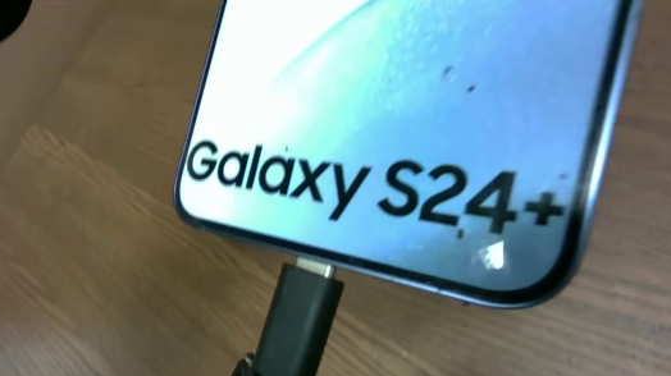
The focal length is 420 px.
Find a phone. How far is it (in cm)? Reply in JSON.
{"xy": [402, 123], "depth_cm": 6.5}
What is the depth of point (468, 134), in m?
0.06
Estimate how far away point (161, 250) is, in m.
0.42
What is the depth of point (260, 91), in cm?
8.0
